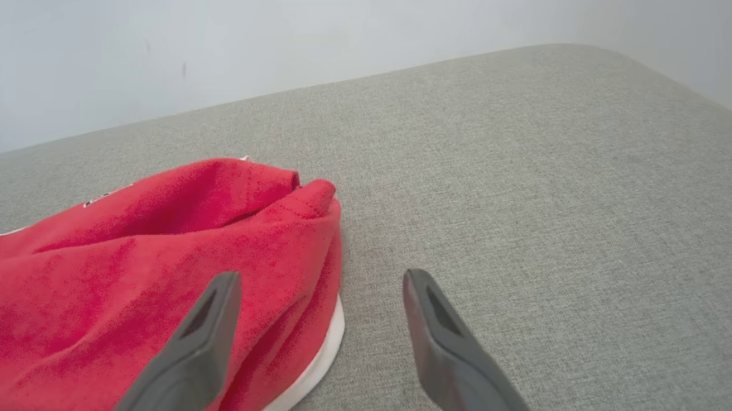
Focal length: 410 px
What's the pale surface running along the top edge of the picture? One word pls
Wall
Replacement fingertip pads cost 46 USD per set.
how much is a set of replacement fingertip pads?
46 USD per set
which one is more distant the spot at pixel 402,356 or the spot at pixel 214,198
The spot at pixel 214,198
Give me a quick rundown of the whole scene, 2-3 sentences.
A piece of red fabric with some white edging lies bunched up on the left side of a grey, woven-looking surface. Two dark gripper fingers reach in from the bottom, spread apart. The right side of the surface is bare, and a plain pale wall is behind it.
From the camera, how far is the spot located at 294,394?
About 15.0 cm
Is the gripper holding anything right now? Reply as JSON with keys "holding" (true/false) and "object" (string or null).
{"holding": false, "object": null}
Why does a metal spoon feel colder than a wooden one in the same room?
Metal conducts heat away from your hand faster than wood does.
